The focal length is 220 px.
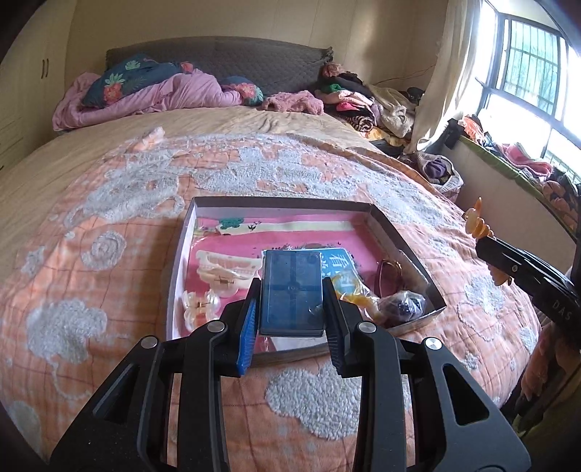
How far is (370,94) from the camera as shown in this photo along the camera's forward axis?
1.55 meters

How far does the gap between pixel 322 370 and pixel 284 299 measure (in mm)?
139

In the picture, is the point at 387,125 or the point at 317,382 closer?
the point at 317,382

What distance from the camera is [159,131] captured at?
0.58m

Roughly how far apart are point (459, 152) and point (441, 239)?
168.8cm

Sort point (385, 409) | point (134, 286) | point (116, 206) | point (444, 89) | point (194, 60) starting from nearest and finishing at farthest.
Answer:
point (385, 409), point (134, 286), point (116, 206), point (444, 89), point (194, 60)

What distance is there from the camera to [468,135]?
1331mm

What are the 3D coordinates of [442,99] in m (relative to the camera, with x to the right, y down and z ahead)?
(1.198, -1.041, 1.229)

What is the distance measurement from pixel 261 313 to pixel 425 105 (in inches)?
79.69

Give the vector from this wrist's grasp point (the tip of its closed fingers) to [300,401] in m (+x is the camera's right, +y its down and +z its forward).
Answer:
(0.009, 0.116, 0.027)

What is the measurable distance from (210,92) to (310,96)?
2.366 feet

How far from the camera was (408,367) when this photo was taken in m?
0.06

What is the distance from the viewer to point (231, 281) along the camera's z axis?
0.22 meters

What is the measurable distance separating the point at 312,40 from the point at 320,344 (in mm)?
2416

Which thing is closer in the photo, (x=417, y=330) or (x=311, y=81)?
(x=417, y=330)

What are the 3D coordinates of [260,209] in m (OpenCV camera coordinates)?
(-0.045, -0.034, 0.340)

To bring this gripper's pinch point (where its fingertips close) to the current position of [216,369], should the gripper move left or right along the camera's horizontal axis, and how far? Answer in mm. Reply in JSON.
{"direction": "left", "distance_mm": 24}

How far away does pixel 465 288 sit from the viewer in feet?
0.96

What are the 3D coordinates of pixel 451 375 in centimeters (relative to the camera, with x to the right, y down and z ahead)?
(5.4, 4.8, 4.8)

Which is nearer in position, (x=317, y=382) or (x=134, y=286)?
(x=317, y=382)

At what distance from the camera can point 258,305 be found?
100mm

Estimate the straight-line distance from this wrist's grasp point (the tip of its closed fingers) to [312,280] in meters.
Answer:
0.03

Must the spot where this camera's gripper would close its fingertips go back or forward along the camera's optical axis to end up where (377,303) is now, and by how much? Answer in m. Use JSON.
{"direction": "forward", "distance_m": 0.073}

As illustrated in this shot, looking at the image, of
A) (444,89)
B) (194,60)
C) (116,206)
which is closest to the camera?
(116,206)

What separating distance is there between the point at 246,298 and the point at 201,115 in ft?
3.85

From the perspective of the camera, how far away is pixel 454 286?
28.9 cm

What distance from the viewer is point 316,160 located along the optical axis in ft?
2.04
